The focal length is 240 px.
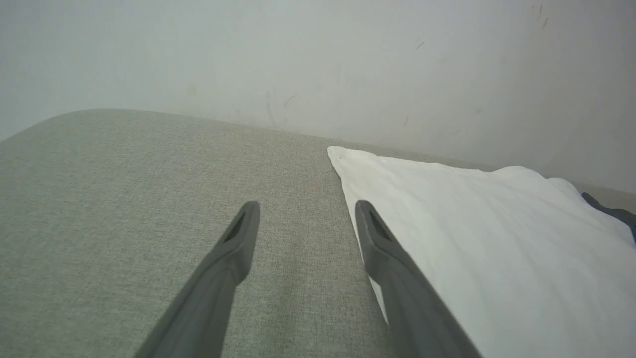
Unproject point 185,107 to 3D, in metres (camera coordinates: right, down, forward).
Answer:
(-0.251, -0.124, 0.461)

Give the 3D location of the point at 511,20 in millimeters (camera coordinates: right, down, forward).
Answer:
(293, -231, 352)

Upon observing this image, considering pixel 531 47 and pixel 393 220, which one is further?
pixel 531 47

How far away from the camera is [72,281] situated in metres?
0.134

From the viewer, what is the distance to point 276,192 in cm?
21.8

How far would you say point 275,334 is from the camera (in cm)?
12.7

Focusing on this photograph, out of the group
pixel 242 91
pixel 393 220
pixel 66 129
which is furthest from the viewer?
pixel 242 91

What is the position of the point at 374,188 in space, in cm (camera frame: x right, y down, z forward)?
(5.6, 1.5, 23.7)

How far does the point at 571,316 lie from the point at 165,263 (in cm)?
27.0

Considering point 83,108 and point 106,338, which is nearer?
point 106,338

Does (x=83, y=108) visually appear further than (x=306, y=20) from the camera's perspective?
Yes

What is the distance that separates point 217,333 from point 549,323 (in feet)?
0.667

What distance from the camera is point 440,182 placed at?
25.9 cm

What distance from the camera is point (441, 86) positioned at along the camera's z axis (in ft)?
1.386

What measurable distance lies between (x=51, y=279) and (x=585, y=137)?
0.796 meters

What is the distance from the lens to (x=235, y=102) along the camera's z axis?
453 millimetres

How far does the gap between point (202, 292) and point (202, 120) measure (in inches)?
12.72

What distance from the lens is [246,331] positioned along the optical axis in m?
0.127

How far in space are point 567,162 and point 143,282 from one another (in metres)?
0.758

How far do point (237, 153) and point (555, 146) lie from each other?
2.057 feet

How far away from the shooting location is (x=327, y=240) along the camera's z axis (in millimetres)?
180

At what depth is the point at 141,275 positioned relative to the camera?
14.3 centimetres

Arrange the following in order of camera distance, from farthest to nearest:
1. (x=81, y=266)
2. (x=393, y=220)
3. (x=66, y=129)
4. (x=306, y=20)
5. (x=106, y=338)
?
1. (x=306, y=20)
2. (x=66, y=129)
3. (x=393, y=220)
4. (x=81, y=266)
5. (x=106, y=338)
